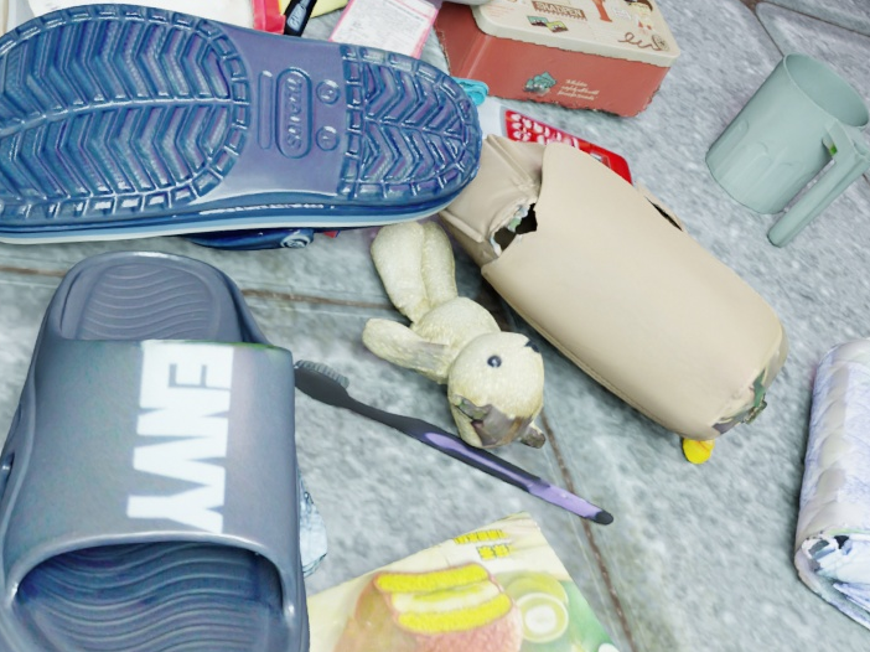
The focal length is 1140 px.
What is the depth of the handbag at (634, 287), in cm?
61.9
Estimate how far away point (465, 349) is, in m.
0.562
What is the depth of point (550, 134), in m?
0.783
